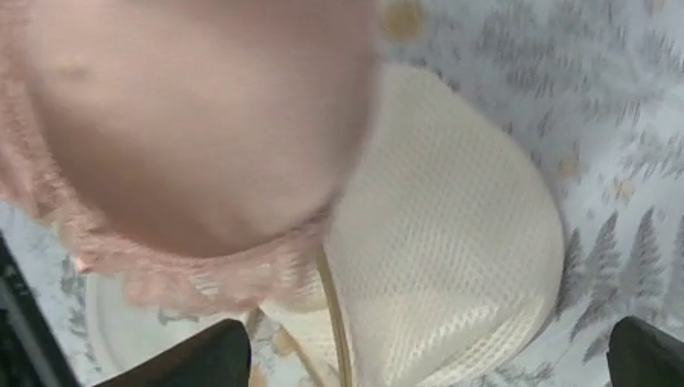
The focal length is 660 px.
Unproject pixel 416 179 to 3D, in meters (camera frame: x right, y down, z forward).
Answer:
(0.039, -0.007, 0.341)

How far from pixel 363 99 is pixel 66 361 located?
1.406 ft

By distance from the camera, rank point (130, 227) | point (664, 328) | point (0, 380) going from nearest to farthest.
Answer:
1. point (130, 227)
2. point (664, 328)
3. point (0, 380)

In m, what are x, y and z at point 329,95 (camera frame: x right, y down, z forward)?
(-0.002, -0.024, 0.166)

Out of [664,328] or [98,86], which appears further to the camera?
[664,328]

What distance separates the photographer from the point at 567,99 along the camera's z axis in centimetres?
34.8

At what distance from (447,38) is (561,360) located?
0.199 meters

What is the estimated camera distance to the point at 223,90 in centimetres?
16.4

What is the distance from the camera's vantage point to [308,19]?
16.2 cm

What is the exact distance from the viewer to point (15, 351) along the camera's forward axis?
54.3 cm

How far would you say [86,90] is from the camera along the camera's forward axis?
0.167 meters

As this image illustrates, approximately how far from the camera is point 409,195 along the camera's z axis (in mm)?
344

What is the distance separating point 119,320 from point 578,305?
0.330m

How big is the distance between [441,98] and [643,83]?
0.344 feet

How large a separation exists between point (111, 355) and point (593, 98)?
1.221 feet

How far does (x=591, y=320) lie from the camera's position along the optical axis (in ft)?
1.029

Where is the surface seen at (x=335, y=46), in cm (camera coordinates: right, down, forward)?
(-0.1, -3.5, 16.4)

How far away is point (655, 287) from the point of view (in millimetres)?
301

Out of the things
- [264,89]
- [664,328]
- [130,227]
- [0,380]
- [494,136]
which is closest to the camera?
[264,89]

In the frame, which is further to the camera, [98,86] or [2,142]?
[2,142]

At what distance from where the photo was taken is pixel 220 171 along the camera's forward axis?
174mm

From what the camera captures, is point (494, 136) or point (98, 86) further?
point (494, 136)

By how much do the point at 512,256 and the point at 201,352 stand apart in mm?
215
